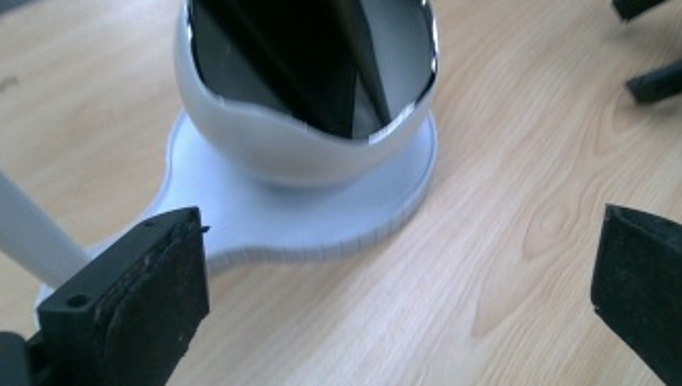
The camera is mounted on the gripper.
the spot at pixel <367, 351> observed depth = 21 cm
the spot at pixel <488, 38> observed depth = 37 cm
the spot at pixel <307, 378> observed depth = 21 cm
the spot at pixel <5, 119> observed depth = 32 cm
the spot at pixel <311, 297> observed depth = 23 cm
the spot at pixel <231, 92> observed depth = 21 cm
